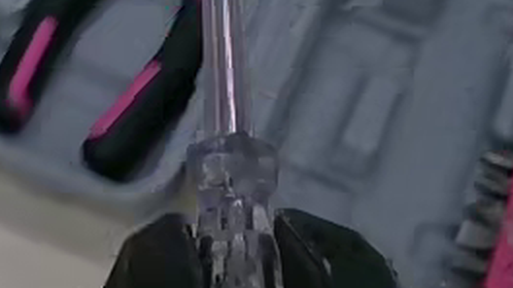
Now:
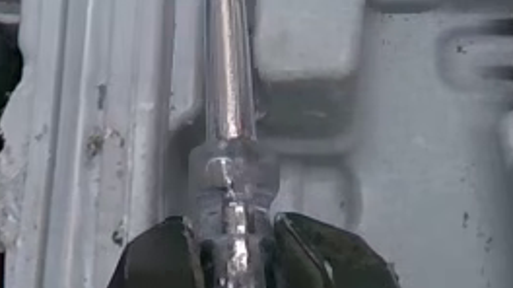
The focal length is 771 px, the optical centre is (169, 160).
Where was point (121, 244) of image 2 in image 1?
[300, 13]
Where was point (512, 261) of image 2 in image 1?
[488, 106]
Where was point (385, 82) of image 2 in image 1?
[455, 14]
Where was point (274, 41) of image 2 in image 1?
out of view
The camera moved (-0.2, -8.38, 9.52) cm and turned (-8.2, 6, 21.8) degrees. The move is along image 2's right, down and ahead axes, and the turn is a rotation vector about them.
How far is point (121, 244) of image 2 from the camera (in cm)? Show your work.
In image 1: (300, 13)
Lens distortion: small
Corrected for the turn = (300, 13) rotated by (8.2, -6, -21.8) degrees = (137, -126)
Disparity in y = -126 - 244 = -370 px
Pixels from centre = -126 - 160 = -286 px
Depth = (focal length * move down - pixels from centre * move ahead) / disparity = (771 * (-8.38) - (-286) * 9.52) / (-370) = (-6460.98 - (-2722.72)) / (-370) = -3738.26 / (-370) = 10.1 cm
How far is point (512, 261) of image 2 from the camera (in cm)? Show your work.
In image 1: (488, 106)
Lens distortion: small
Corrected for the turn = (488, 106) rotated by (8.2, -6, -21.8) degrees = (344, -101)
Disparity in y = -101 - 261 = -362 px
Pixels from centre = -101 - 160 = -261 px
Depth = (focal length * move down - pixels from centre * move ahead) / disparity = (771 * (-8.38) - (-261) * 9.52) / (-362) = (-6460.98 - (-2484.72)) / (-362) = -3976.26 / (-362) = 11.0 cm
